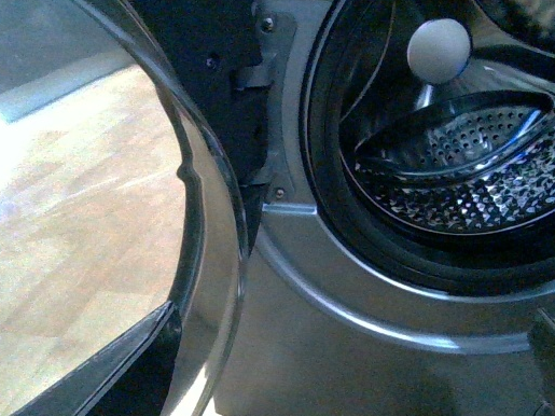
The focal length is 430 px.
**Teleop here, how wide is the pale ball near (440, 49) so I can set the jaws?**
~10.9 centimeters

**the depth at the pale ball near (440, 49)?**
~72.7 centimeters

